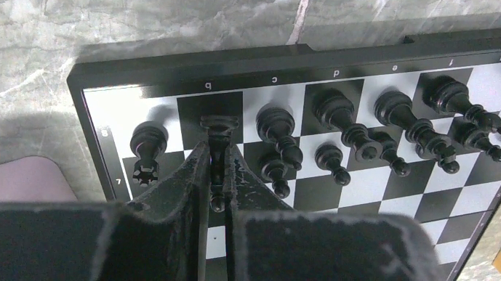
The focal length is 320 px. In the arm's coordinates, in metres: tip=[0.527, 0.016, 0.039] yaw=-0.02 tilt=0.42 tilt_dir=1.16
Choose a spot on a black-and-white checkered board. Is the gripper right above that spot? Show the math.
Black-and-white checkered board: pixel (448, 200)
Where the gripper would land: (212, 114)
Offset right in the picture ≈ 0.169 m
Offset up in the picture ≈ -0.079 m
Picture right, in the arm's axes = (cos(yaw), sin(yaw)) = (cos(-0.02), sin(-0.02)) = (1.000, -0.020)
Picture up, in the arm's axes = (-sin(yaw), cos(yaw)) = (0.020, 1.000)
Move = offset right * picture right + offset up * picture up = 0.169 * (1.000, -0.020) + (-0.079) * (0.020, 1.000) = (0.167, -0.082) m
Target = tip + move = (0.527, 0.016) + (0.167, -0.082) = (0.694, -0.066) m
Distance to move = sqrt(0.167^2 + (-0.082)^2) = 0.186 m
Lined up (within 0.02 m)? 0.186 >= 0.02, so no
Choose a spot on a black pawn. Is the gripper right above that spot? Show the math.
Black pawn: pixel (329, 154)
Where the gripper would land: (212, 114)
Offset right in the picture ≈ 0.063 m
Offset up in the picture ≈ -0.020 m
Picture right, in the arm's axes = (cos(yaw), sin(yaw)) = (cos(-0.02), sin(-0.02)) = (1.000, -0.020)
Picture up, in the arm's axes = (-sin(yaw), cos(yaw)) = (0.020, 1.000)
Move = offset right * picture right + offset up * picture up = 0.063 * (1.000, -0.020) + (-0.020) * (0.020, 1.000) = (0.063, -0.021) m
Target = tip + move = (0.527, 0.016) + (0.063, -0.021) = (0.590, -0.005) m
Distance to move = sqrt(0.063^2 + (-0.021)^2) = 0.066 m
Lined up (within 0.02 m)? 0.066 >= 0.02, so no
